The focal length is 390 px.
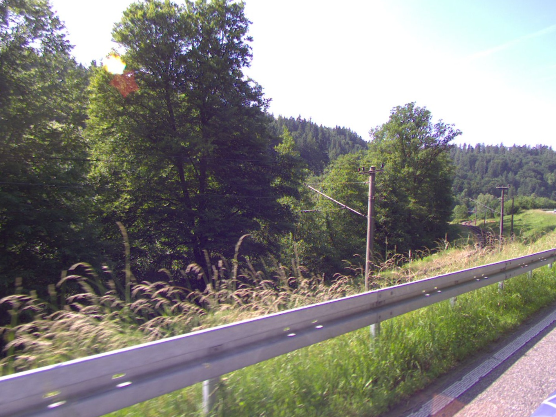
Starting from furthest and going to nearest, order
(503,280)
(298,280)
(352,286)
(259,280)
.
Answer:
(298,280) > (352,286) > (259,280) > (503,280)

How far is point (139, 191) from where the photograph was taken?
2786 centimetres

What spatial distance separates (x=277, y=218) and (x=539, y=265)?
25.6 metres

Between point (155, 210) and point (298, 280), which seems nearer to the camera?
point (155, 210)

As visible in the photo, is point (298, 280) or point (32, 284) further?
point (298, 280)

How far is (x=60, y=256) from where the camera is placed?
742 inches

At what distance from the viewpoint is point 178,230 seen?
28.2 metres

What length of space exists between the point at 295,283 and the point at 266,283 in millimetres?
8172

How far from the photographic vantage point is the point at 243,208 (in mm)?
31579

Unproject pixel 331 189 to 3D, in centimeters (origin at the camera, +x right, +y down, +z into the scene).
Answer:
(771, -262, 5778)

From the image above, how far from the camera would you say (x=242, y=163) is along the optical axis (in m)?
30.4

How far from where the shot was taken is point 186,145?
2555cm

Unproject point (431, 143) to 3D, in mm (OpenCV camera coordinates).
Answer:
(29425, -12011, 77953)

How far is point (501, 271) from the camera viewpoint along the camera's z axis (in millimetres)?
6592

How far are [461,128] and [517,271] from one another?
263 feet

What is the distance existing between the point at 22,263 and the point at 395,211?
218 ft

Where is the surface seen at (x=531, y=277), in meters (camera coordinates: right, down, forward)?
(4.69, 1.23, 7.72)

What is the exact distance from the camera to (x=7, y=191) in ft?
57.2

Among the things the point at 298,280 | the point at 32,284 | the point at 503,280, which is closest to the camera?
the point at 503,280

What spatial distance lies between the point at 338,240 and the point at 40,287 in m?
40.4

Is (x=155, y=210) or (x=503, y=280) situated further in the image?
(x=155, y=210)

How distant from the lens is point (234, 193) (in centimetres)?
3170

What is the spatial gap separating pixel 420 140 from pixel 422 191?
1053 centimetres
